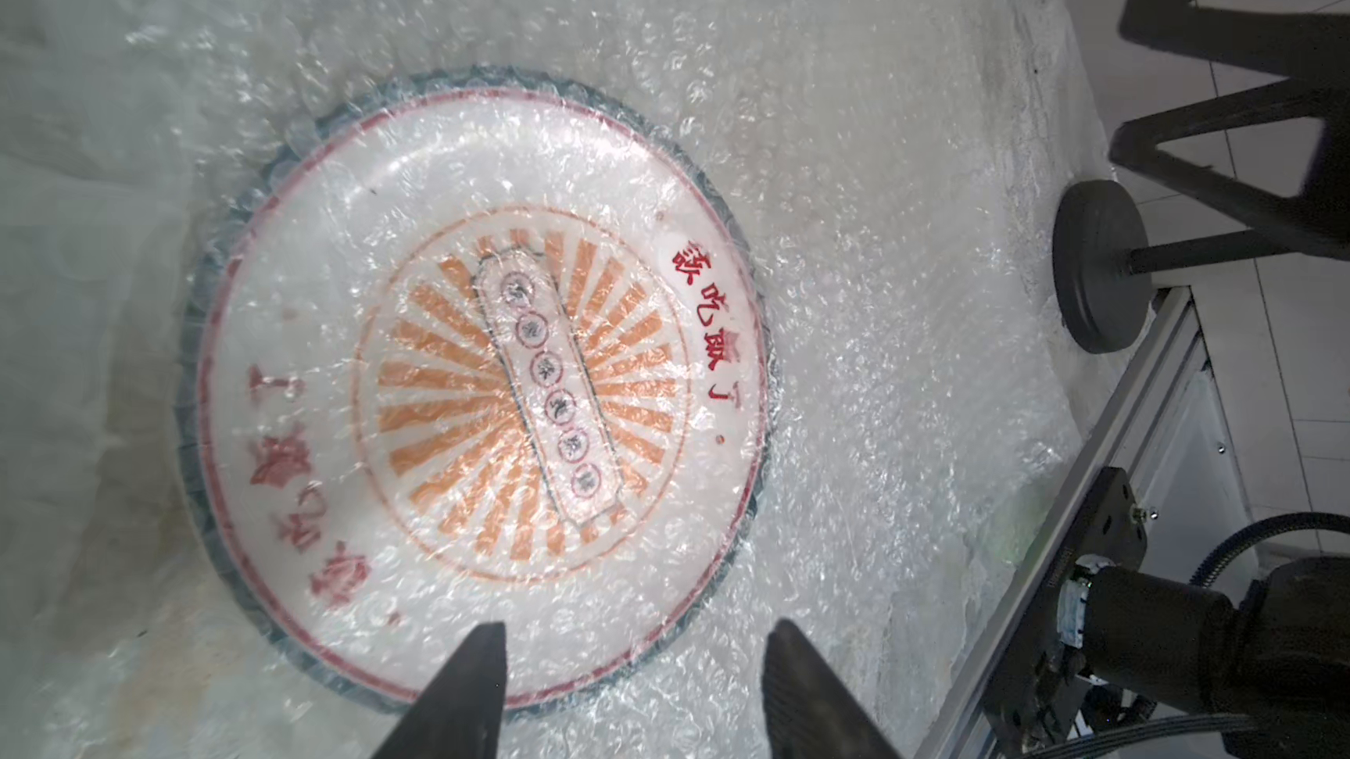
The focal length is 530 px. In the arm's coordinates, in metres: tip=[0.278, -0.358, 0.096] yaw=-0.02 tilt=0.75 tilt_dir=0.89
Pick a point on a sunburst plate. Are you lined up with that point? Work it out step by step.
Sunburst plate: at (476, 378)
Spot straight below the gripper: (526, 523)
Gap right in the image ≈ -0.017 m
Gap up in the image ≈ 0.042 m
Image right, in the arm's axes = (cos(yaw), sin(yaw)) = (cos(-0.02), sin(-0.02)) = (1.000, -0.020)
Image up, in the arm's axes = (-sin(yaw), cos(yaw)) = (0.020, 1.000)
Move = gap right · image right + gap up · image up = -0.017 · (1.000, -0.020) + 0.042 · (0.020, 1.000) = (-0.016, 0.042) m
Goal = tip + move = (0.278, -0.358) + (-0.016, 0.042) = (0.262, -0.316) m
Distance to move = √((-0.016)² + 0.042²) = 0.045 m
Lined up (within 0.02 m)? 0.045 ≥ 0.02, so no
